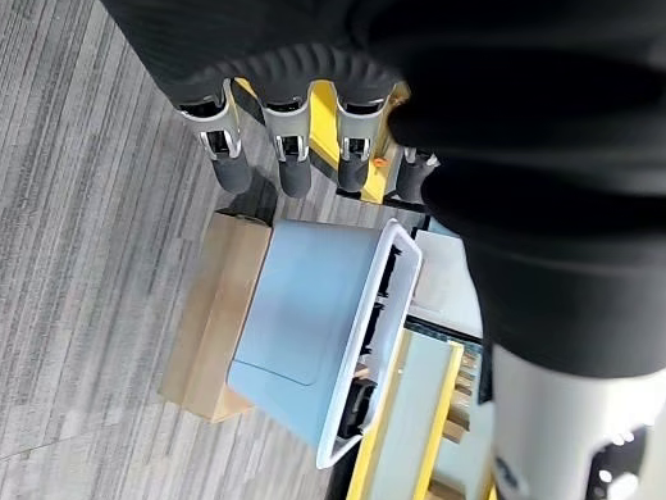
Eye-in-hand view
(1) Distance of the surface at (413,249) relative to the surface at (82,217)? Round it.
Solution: 21 in
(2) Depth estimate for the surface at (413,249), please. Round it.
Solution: 29 in
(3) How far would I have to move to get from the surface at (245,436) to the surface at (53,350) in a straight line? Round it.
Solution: 25 in
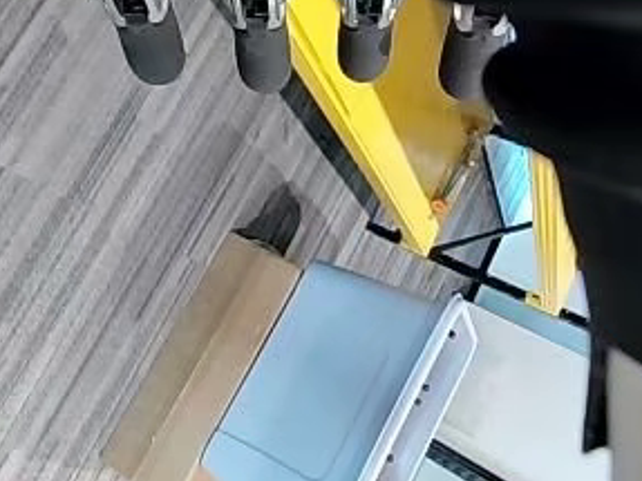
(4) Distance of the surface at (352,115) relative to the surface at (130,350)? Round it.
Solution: 18 in
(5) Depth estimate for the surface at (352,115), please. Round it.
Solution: 34 in
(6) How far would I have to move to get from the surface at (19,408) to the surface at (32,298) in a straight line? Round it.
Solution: 6 in
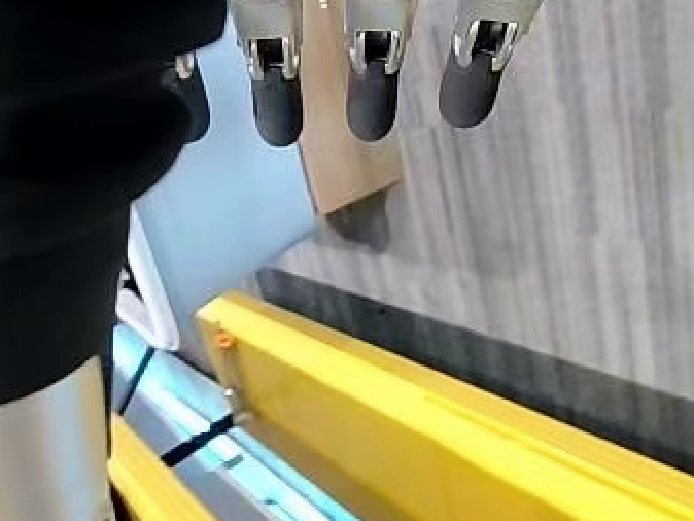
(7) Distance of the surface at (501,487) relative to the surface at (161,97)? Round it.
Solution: 28 in
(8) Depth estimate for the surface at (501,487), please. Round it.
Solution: 28 in
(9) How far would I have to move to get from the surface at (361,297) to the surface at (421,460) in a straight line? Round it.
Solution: 13 in
